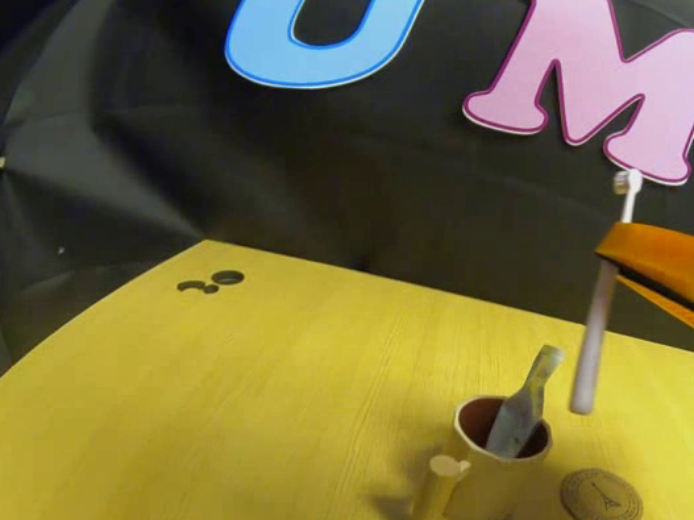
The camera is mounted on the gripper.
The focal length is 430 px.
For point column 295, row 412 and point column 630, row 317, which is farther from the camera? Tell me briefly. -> It's point column 630, row 317.
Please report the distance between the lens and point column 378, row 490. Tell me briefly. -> Estimated at 30.7 cm.
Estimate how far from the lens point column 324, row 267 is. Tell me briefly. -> I'd estimate 74.2 cm.
